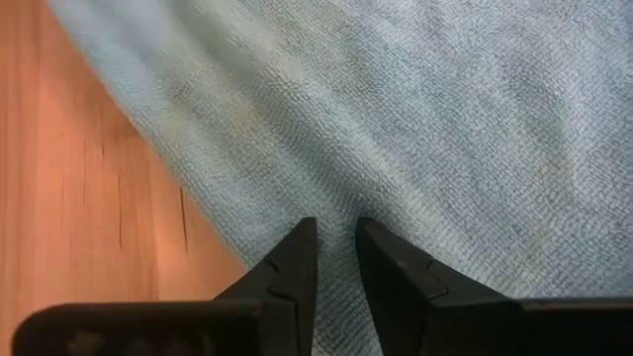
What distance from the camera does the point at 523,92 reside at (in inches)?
4.40

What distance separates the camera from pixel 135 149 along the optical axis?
0.381 feet

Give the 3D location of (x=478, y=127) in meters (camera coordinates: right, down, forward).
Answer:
(0.056, -0.017, 0.109)

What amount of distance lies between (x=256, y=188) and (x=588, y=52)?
0.418 feet

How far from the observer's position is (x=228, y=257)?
0.342 ft

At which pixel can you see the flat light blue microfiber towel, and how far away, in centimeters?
(415,129), 11.0 centimeters

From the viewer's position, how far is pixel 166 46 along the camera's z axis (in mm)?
126

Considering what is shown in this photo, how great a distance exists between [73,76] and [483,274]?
16.4 cm

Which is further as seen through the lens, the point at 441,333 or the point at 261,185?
the point at 261,185

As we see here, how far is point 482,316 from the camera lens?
0.141 ft

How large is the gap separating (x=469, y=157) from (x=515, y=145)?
0.053ft

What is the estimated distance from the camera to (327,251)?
0.102 m

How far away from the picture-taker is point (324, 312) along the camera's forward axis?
96 millimetres

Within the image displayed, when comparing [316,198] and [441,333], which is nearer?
[441,333]

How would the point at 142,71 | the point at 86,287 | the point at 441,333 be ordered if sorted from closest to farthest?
the point at 441,333
the point at 86,287
the point at 142,71

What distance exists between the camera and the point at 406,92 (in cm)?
11.4

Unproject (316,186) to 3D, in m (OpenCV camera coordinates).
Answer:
(0.001, 0.003, 0.107)

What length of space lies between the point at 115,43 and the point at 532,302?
15.5 cm
